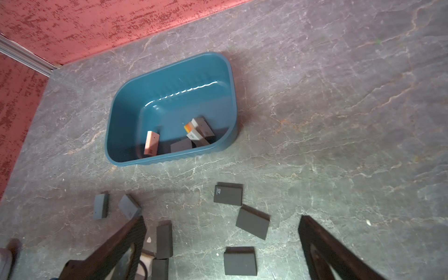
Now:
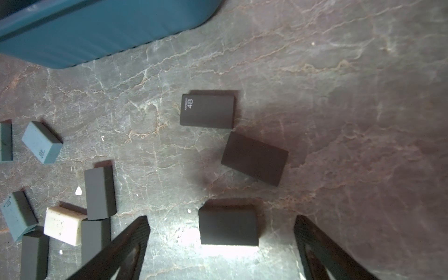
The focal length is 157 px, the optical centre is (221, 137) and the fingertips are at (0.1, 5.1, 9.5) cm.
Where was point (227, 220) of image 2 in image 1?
[239, 260]
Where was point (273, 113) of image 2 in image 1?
[261, 198]
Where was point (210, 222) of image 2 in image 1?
[229, 261]
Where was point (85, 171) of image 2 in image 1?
[157, 227]
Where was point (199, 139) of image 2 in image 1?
[223, 210]
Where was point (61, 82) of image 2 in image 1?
[144, 170]
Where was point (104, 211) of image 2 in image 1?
[167, 253]
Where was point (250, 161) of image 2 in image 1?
[251, 225]
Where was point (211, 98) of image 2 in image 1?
[230, 189]
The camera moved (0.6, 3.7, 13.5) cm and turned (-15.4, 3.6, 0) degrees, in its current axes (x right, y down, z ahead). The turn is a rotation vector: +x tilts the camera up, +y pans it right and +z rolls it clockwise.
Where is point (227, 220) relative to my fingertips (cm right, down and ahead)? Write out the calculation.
In image 1: (239, 260)
Lens distortion: small, but non-square pixels can throw off triangulation
Depth by eye ≈ 11.7 cm
Right of the camera ≈ 0.5 cm
Down from the camera ≈ 5.8 cm
From the fingertips = (right, down, depth) − fingertips = (0.5, 5.8, 11.7) − (0.1, 5.1, 9.5) = (0.4, 0.7, 2.2) cm
Between the fingers? no
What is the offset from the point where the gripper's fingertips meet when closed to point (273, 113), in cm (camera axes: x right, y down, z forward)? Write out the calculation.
In image 1: (261, 198)
Lens distortion: small, but non-square pixels can throw off triangulation
Depth by eye ≈ 12.3 cm
Right of the camera ≈ 4.1 cm
Down from the camera ≈ -1.7 cm
From the fingertips = (right, down, depth) − fingertips = (4.1, -1.7, 12.3) − (0.1, 5.1, 9.5) = (4.0, -6.8, 2.8) cm
Between the fingers? no
